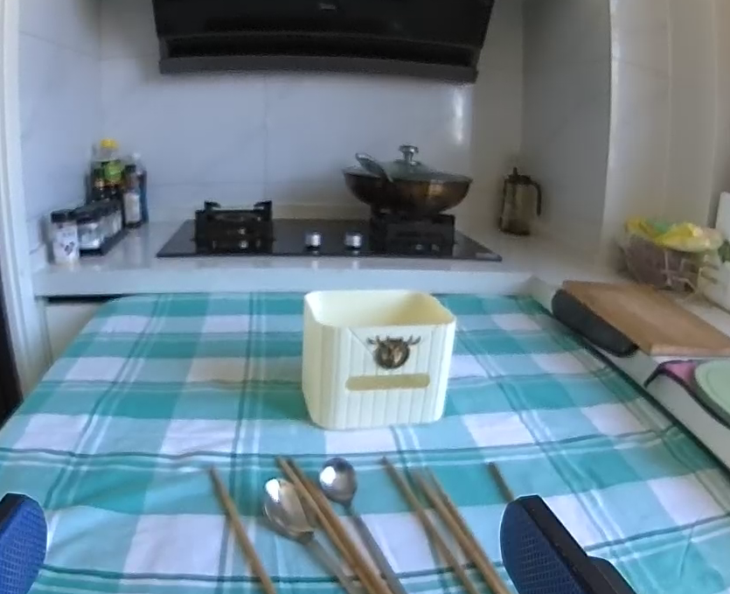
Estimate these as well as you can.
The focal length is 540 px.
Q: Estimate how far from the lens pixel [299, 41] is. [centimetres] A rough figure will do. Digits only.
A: 132
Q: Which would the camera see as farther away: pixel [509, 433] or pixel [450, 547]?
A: pixel [509, 433]
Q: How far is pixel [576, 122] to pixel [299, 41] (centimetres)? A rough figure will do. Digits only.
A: 75
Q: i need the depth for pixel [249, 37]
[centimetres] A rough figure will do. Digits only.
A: 128
